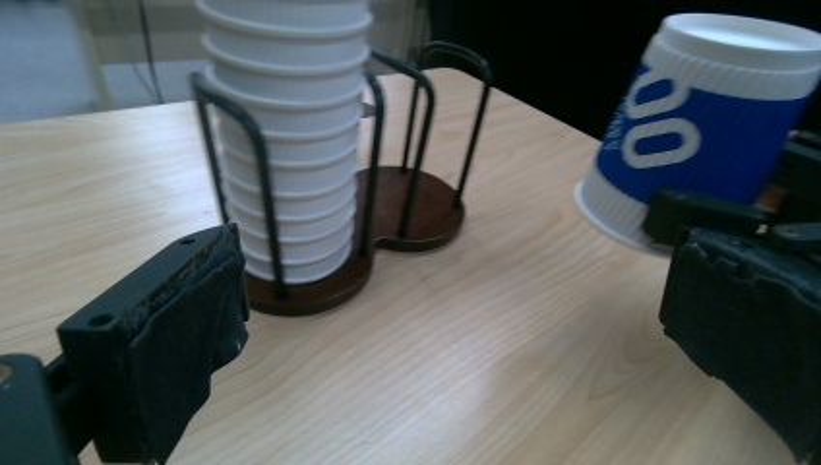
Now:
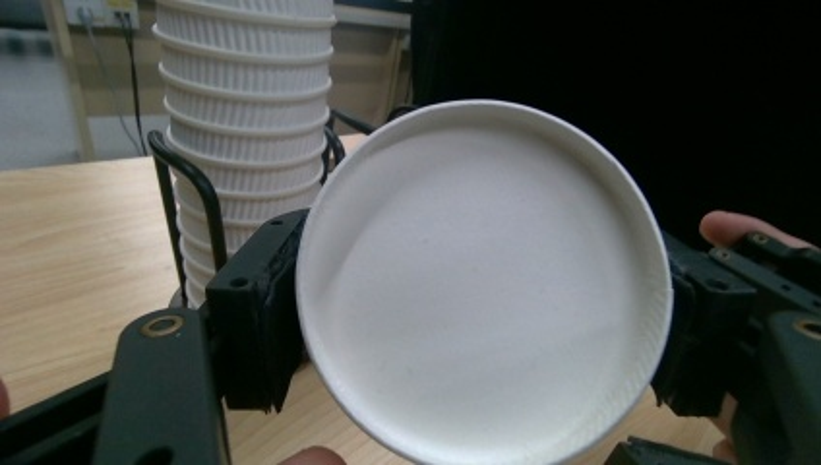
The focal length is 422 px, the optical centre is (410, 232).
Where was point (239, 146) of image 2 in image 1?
[283, 86]
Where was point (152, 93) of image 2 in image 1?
[165, 39]
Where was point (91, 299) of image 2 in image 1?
[141, 242]
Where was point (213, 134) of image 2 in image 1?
[258, 74]
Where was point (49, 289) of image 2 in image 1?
[101, 233]
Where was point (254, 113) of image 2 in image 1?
[298, 50]
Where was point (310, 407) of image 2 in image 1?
[358, 340]
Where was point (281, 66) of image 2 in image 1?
[325, 0]
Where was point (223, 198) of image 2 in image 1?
[268, 140]
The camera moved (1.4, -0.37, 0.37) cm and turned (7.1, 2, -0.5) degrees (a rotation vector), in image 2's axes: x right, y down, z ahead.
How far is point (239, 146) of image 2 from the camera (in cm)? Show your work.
In image 1: (283, 86)
Lens distortion: small
Corrected for the turn = (283, 86) rotated by (-7.1, -2, 0.5) degrees = (272, 140)
Shift in x = 272 - 239 = 33 px
Pixels from centre = 272 - 410 = -138 px
Depth = (focal length * move right - pixels from centre * move ahead) / shift = (422 * 1.4 - (-138) * 0.37) / 33 = (590.8 - (-51.06)) / 33 = 641.86 / 33 = 19.5 cm
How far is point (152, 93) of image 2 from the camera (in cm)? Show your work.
In image 1: (165, 39)
Lens distortion: small
Corrected for the turn = (165, 39) rotated by (-7.1, -2, 0.5) degrees = (159, 94)
Shift in x = 159 - 152 = 7 px, too small to triangulate
Depth ~ 136.4 cm
